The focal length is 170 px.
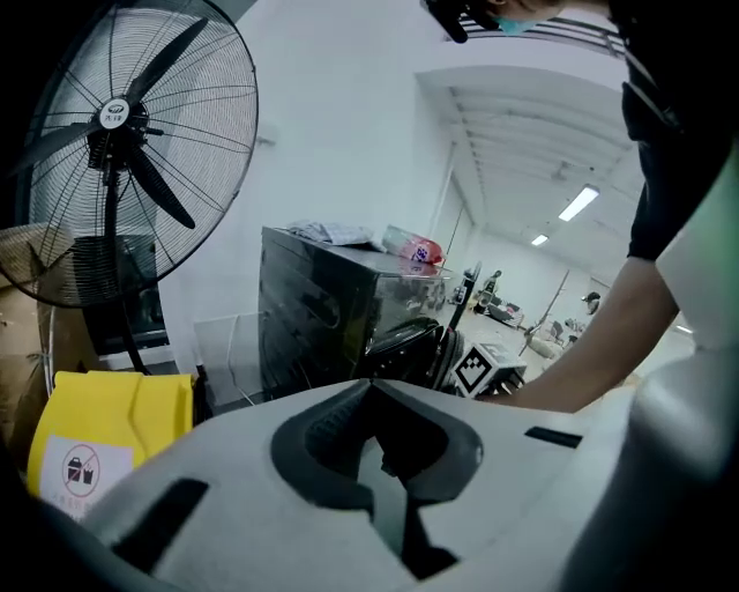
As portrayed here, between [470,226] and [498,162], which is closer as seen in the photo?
[498,162]

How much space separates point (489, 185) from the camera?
2687 mm

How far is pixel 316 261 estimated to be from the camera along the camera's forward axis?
0.942 ft

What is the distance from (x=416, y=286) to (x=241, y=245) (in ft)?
2.525

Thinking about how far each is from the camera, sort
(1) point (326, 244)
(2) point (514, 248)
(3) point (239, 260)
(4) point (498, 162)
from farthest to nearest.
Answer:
(2) point (514, 248), (4) point (498, 162), (3) point (239, 260), (1) point (326, 244)

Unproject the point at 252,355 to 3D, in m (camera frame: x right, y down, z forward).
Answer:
(-0.525, 0.270, 0.669)

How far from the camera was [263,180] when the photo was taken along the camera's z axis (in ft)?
1.993

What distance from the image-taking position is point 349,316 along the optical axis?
0.244m

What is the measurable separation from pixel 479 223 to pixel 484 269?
1.467 metres

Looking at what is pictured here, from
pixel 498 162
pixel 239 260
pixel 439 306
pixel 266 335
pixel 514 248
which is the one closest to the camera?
pixel 439 306

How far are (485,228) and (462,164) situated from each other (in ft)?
11.249

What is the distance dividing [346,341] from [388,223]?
132.4 cm

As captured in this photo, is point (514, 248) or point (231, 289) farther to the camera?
point (514, 248)

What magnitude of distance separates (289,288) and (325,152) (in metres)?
0.819

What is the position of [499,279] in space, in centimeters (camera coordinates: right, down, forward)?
(395.8, -48.3, 461.6)

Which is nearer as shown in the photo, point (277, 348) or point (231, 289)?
point (277, 348)

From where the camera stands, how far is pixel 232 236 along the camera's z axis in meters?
0.609

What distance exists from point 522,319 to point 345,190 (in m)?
5.656

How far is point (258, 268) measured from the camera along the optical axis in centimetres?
75.2

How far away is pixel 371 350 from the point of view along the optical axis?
0.820ft

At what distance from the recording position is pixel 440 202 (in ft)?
6.430

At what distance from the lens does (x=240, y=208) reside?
589 millimetres

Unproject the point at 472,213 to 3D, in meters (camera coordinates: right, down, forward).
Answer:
(2.691, -2.142, 3.940)
